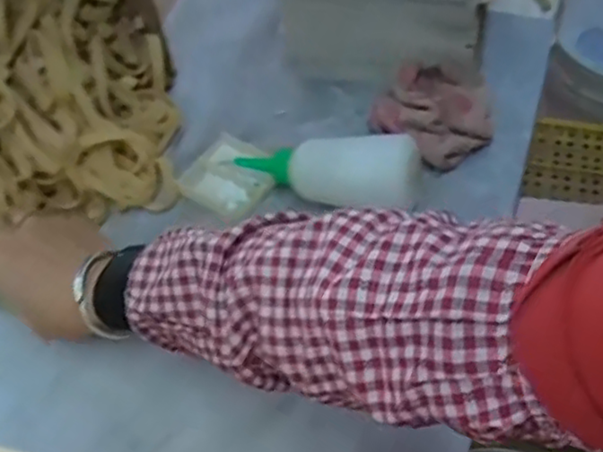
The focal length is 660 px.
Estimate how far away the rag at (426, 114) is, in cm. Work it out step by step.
Edge pixels: (368, 121), (492, 121)
Physical size ≈ 10.9 cm
Size in the image = 492 - 368 = 124 px
Depth = focal length * physical size / size in the image = 660 * 10.9 / 124 = 58.0 cm
